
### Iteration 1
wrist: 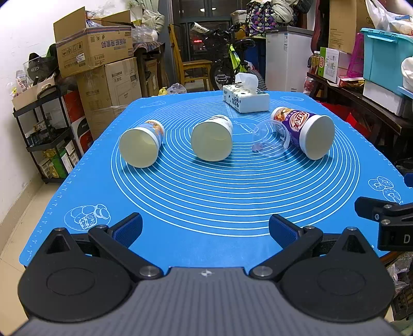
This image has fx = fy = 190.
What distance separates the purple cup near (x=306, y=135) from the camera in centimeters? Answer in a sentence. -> I'd say 27.4 centimetres.
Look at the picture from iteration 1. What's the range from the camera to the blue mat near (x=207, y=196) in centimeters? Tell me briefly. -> Estimated at 25.6 centimetres.

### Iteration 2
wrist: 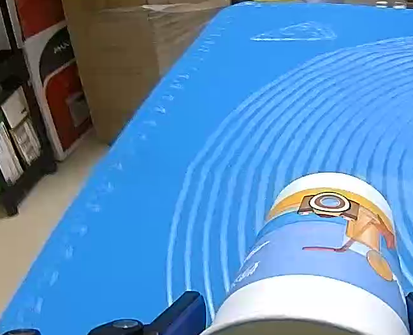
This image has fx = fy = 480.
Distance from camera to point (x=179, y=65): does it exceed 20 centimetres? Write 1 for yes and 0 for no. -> 1
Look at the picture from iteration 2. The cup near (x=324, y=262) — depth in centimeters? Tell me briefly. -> Roughly 11.4 centimetres.
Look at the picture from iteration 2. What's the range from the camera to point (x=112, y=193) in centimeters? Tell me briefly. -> 30.8 centimetres from the camera.

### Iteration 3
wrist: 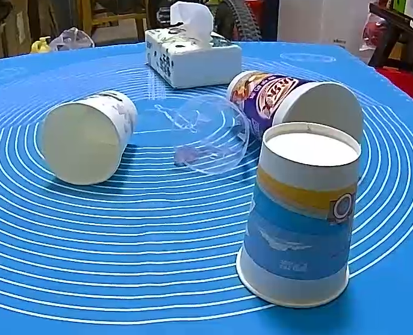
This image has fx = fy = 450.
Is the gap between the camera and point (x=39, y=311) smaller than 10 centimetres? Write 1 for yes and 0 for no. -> 0
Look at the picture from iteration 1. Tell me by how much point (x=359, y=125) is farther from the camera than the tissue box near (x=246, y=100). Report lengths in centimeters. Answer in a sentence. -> Point (x=359, y=125) sits 24.6 centimetres further back.
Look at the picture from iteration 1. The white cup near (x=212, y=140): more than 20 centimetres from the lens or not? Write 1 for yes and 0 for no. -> 1
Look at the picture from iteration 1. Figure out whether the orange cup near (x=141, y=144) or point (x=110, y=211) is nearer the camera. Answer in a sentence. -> That's point (x=110, y=211).
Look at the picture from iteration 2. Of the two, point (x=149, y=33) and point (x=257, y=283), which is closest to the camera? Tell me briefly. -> Looks like point (x=257, y=283).
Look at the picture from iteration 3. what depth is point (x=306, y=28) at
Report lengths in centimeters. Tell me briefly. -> Looks like 177.6 centimetres.
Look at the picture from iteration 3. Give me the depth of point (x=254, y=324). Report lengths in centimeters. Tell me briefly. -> Roughly 22.9 centimetres.
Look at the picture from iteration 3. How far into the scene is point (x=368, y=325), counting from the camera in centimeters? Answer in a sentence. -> It's about 22.7 centimetres away.
